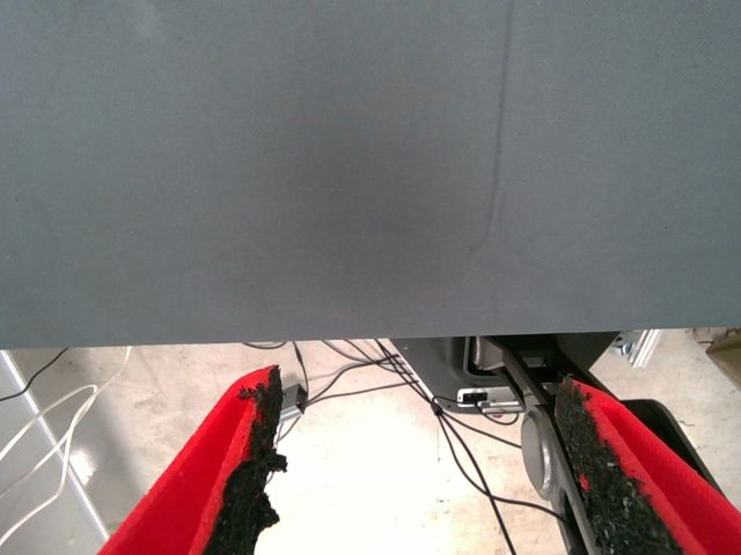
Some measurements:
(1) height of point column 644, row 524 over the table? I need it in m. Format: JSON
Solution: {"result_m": 0.21}
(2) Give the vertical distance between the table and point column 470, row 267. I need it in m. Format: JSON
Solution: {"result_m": 0.00}
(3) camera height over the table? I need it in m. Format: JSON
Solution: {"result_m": 0.24}
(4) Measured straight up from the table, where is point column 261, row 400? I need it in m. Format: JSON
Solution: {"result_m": 0.18}
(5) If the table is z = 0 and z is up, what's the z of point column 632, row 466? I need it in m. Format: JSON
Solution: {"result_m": 0.20}
